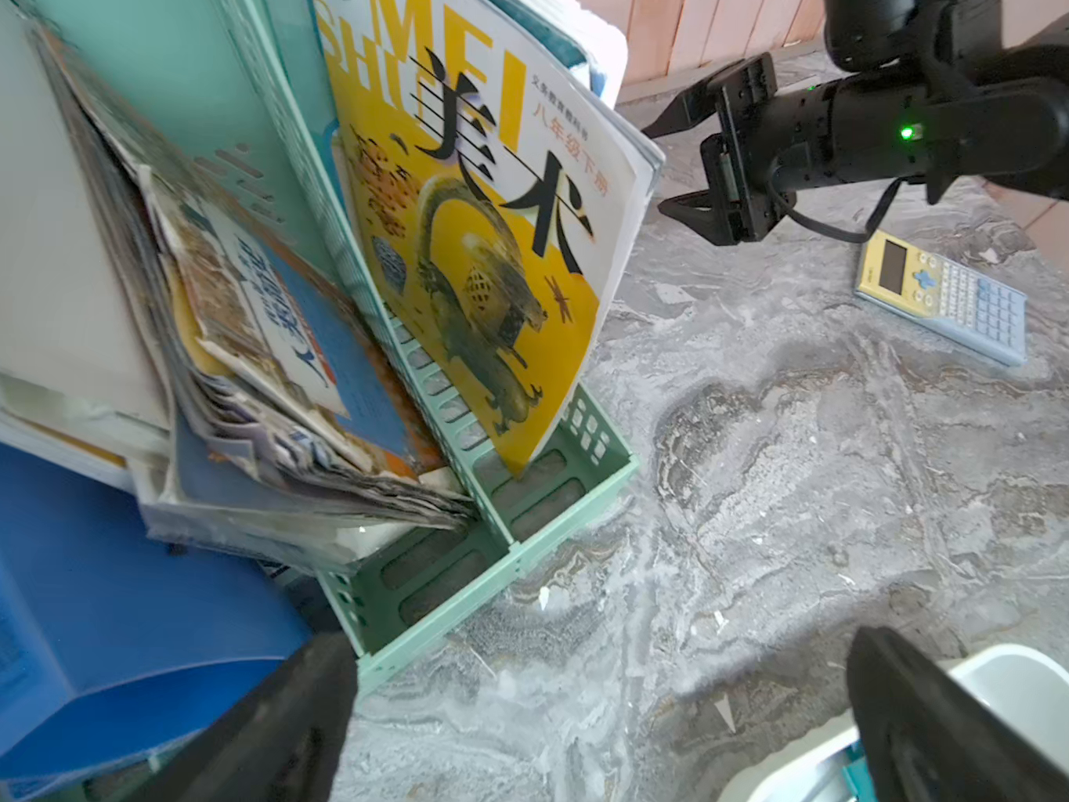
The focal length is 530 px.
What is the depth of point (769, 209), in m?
0.36
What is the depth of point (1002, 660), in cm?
31.3
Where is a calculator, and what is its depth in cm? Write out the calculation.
Pixel: (944, 296)
Edges: (861, 258), (1025, 334)
Span in pixels = sqrt((1025 - 861)^2 + (334 - 258)^2) = 181 px
True span: about 16.3 cm
Distance from the camera = focal length * true span / span in pixels = 530 * 16.3 / 181 = 47.7 cm
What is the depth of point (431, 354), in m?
0.39
